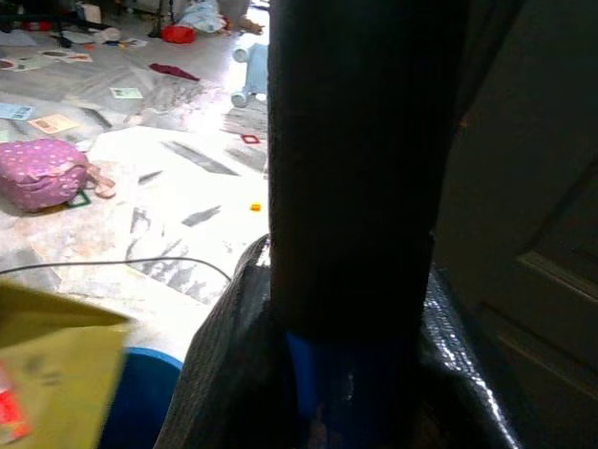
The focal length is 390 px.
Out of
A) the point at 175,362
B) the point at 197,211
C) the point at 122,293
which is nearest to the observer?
the point at 175,362

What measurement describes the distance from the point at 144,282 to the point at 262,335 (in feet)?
3.441

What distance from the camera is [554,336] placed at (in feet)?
1.387

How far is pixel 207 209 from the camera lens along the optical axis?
51.09 inches

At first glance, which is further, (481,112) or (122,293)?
(122,293)

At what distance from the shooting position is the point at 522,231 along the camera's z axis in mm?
401

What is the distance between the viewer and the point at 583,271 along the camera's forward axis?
1.249 feet

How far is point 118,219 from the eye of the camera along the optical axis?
117.8 centimetres

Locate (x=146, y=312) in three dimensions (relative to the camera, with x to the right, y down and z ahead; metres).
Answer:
(-0.375, 0.218, 0.954)

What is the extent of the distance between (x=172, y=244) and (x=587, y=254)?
1012 millimetres

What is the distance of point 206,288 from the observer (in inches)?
41.19

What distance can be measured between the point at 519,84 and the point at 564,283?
20.5 cm

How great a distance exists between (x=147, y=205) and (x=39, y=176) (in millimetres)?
301

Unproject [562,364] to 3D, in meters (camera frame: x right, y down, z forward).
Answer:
(0.291, 0.155, 0.431)

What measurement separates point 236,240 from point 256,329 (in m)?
1.165

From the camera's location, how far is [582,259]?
0.377 m

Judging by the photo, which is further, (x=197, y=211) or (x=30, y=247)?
(x=197, y=211)

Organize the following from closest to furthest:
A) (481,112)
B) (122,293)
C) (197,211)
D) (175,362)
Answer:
(481,112)
(175,362)
(122,293)
(197,211)

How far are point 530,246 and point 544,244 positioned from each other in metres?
0.013

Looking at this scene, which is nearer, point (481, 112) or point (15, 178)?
point (481, 112)

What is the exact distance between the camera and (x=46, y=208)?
1148 millimetres

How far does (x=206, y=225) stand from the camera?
123.4 centimetres

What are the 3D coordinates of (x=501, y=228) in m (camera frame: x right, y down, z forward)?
(0.216, 0.005, 0.413)
